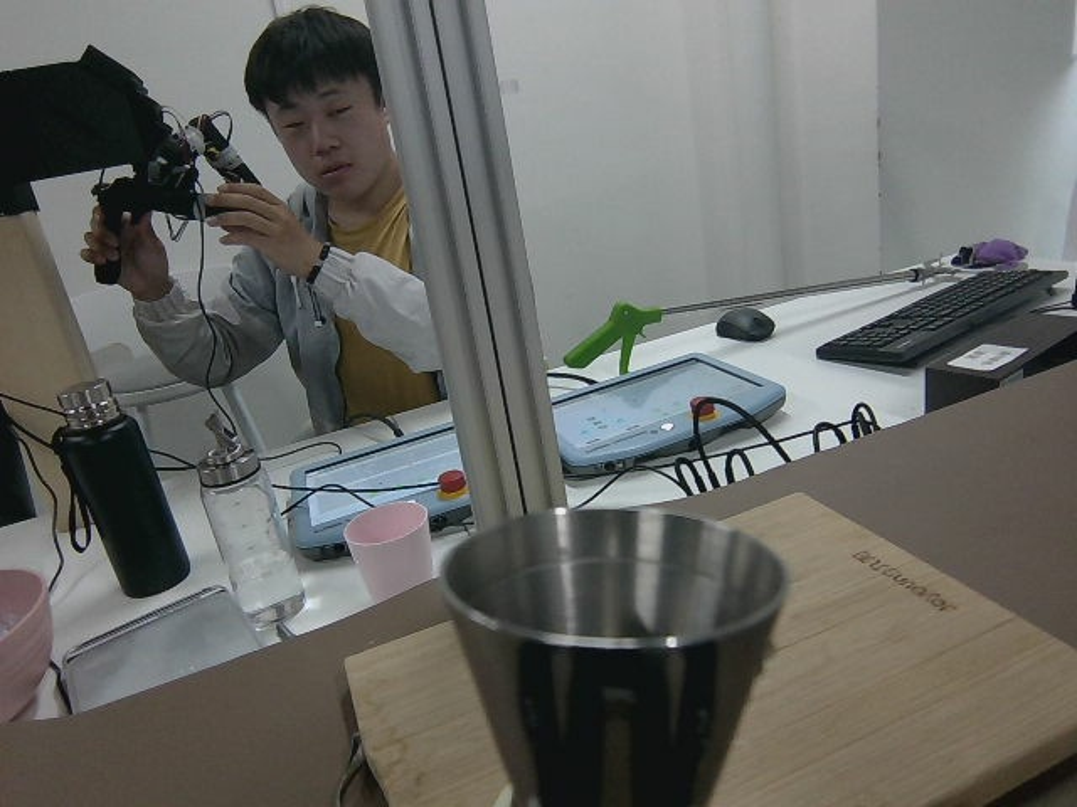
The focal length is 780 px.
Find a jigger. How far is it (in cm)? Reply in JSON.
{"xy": [608, 646], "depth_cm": 16.2}
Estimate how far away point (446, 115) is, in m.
0.445
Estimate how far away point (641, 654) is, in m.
0.159
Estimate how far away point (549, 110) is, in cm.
249.2
